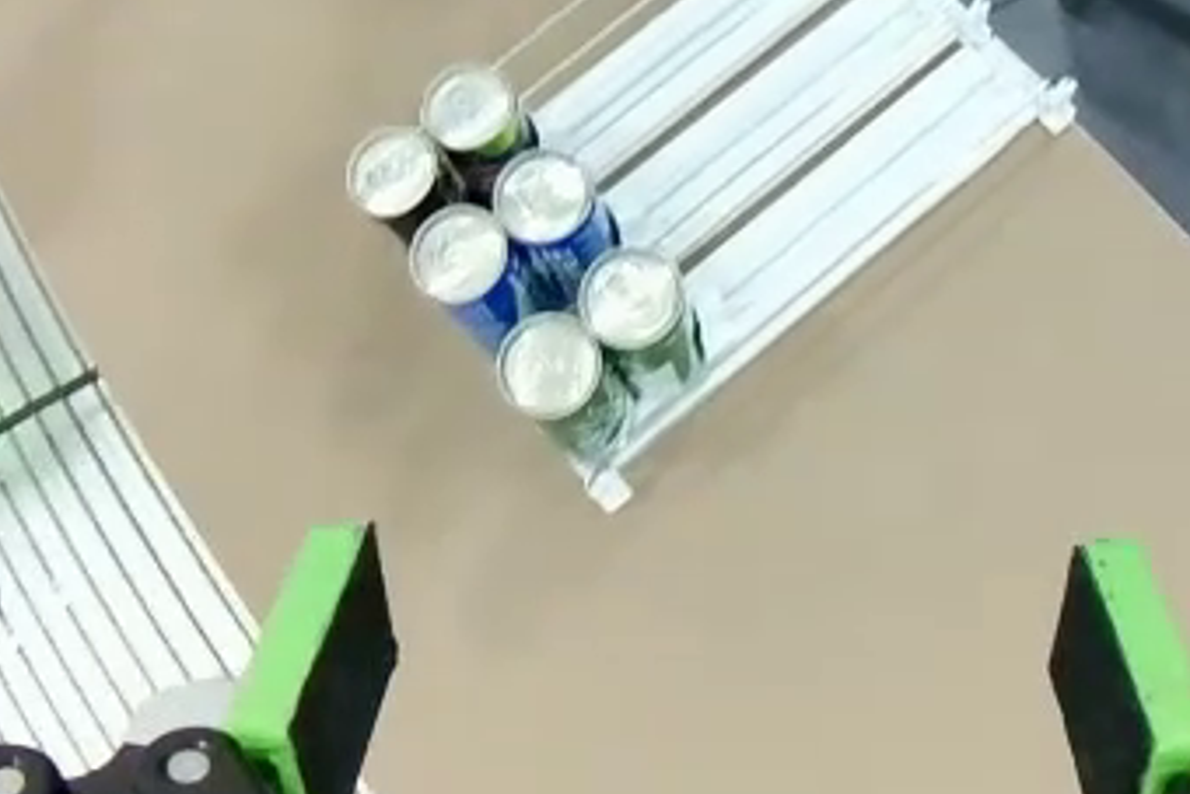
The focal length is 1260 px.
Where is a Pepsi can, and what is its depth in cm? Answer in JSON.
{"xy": [551, 215], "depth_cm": 63.6}
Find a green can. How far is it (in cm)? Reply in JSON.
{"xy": [638, 313], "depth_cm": 61.6}
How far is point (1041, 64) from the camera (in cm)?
177.9
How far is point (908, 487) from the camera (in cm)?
71.1
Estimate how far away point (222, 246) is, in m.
0.803
